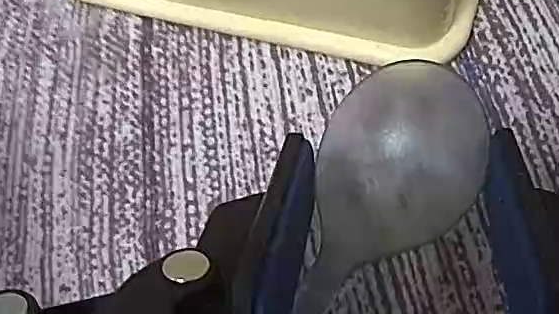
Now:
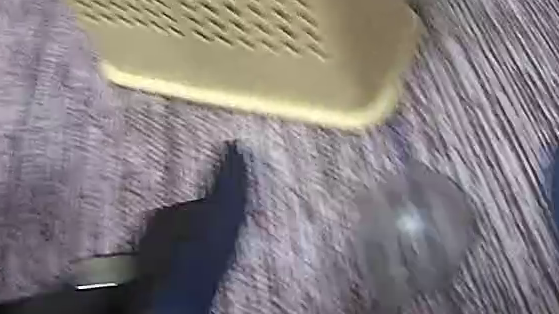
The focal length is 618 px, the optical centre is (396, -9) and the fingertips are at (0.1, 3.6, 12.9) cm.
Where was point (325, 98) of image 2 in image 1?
[377, 21]
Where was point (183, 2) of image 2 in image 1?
out of view
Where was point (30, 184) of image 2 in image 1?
out of view
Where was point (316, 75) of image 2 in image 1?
out of view
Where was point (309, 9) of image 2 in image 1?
out of view
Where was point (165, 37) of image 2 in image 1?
out of view
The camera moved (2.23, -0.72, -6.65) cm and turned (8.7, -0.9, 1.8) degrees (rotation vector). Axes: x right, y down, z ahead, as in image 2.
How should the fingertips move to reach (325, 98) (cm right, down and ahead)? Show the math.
Same point in image 1: (377, 21)
Lens distortion: small
Without the rotation = (377, 21) rotated by (-8.7, 0.9, -1.8) degrees = (389, 117)
Shift in x = 389 − 325 = 64 px
Pixels from centre = 389 − 396 = -7 px
Depth = (focal length × move right − pixels from centre × move ahead) / shift = (618 × 2.23 − (-7) × (-6.65)) / 64 = (1378.14 − 46.55) / 64 = 1331.59 / 64 = 20.8 cm
Right of the camera = (x − centre x) × depth / focal length = (325 − 396) × 20.8 / 618 = -2.4 cm
Down from the camera = (y − centre y) × depth / focal length = (98 − (-9)) × 20.8 / 618 = 3.6 cm
From the fingertips = (right, down, depth) − fingertips = (-2.4, 3.6, 20.8) − (0.1, 3.6, 12.9) = (-2.5, 0.0, 7.9) cm
Is that point where the fingertips would close? no
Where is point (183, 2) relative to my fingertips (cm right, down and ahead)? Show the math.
Same point in image 1: out of view, so can't triangulate
Depth by eye ≈ 19.5 cm
Right of the camera ≈ -7.0 cm
Down from the camera ≈ 0.3 cm
From the fingertips = (right, down, depth) − fingertips = (-7.0, 0.3, 19.5) − (0.1, 3.6, 12.9) = (-7.1, -3.3, 6.6) cm
Is that point where the fingertips would close? no
